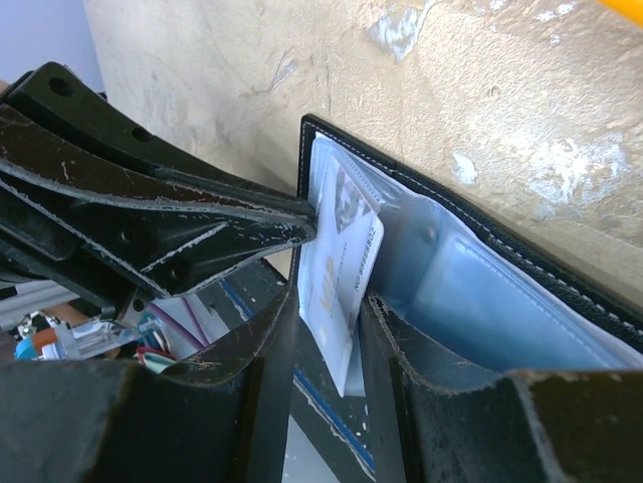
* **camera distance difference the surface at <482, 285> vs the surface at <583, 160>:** 1 inch
